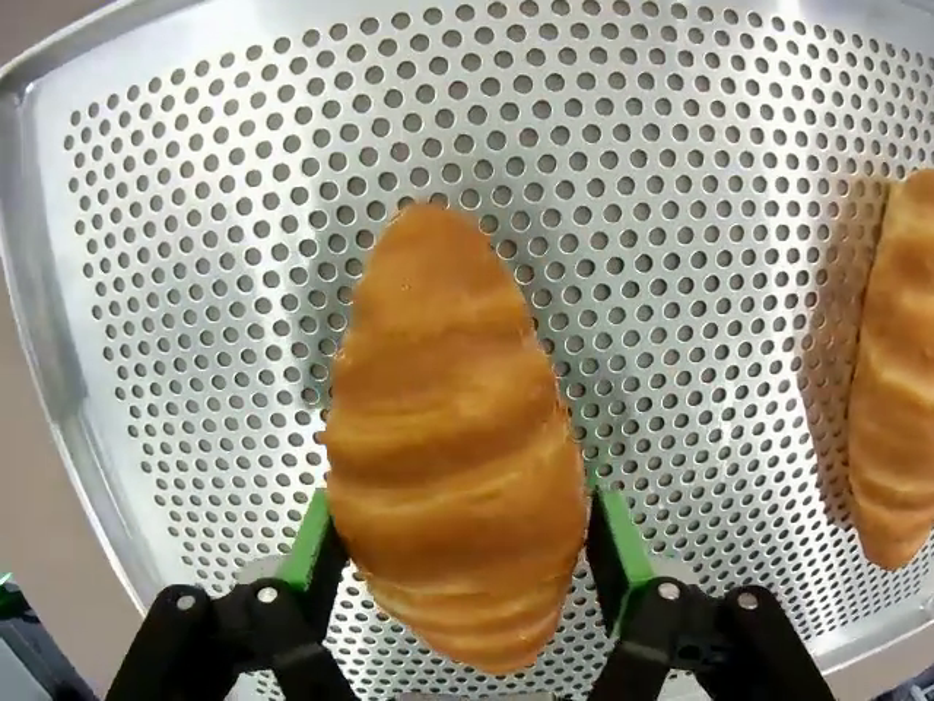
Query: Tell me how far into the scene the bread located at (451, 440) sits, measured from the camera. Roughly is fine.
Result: 0.11m
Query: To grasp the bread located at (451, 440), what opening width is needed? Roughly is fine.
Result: 0.06m
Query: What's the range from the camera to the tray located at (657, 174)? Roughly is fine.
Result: 0.13m
